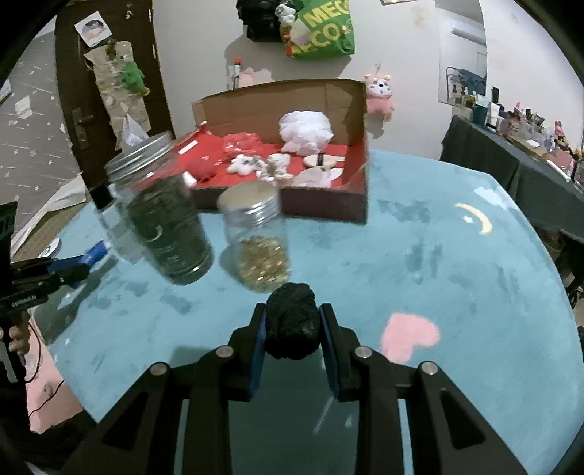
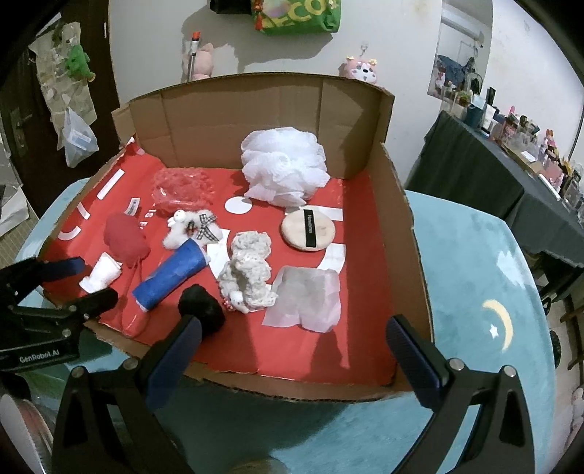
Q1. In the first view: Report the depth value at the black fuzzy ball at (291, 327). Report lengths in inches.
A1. 3.7

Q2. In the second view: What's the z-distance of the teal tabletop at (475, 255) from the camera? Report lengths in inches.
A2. 8.7

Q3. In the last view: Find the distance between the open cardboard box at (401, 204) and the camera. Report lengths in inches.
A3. 5.9

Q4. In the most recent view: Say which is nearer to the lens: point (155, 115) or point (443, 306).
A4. point (443, 306)

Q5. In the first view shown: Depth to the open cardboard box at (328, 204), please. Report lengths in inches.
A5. 8.5

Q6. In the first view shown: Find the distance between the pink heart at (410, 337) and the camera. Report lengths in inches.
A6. 5.3

